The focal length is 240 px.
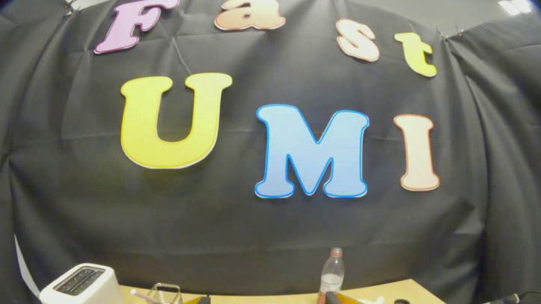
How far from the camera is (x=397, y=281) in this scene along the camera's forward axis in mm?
672

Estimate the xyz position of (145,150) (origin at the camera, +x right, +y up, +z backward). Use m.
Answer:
(-0.351, 0.016, -0.612)

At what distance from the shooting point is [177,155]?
62.5 cm

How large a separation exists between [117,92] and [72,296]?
65.8cm

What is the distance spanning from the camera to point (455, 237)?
69.6 centimetres

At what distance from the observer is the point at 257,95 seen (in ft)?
2.25

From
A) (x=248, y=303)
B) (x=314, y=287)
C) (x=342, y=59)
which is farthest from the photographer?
(x=342, y=59)

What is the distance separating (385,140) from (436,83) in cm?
45.1

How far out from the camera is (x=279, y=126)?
2.205 feet

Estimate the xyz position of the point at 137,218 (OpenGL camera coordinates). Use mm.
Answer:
(-395, -210, -600)

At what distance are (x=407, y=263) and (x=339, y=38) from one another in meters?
0.97

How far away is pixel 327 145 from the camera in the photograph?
2.235ft

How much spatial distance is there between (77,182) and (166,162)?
1.097 feet

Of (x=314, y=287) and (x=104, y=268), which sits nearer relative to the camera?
(x=104, y=268)

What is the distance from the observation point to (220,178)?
25.09 inches

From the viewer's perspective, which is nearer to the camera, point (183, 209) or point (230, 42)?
point (183, 209)

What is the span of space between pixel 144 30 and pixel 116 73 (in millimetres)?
223

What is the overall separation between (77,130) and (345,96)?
87.0cm

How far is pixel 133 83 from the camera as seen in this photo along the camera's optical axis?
0.63 m

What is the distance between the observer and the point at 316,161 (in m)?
0.67

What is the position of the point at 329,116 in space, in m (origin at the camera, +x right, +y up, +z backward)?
(0.178, 0.126, -0.704)

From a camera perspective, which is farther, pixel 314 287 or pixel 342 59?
pixel 342 59

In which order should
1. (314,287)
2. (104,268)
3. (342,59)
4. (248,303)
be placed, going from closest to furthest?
(104,268) < (248,303) < (314,287) < (342,59)
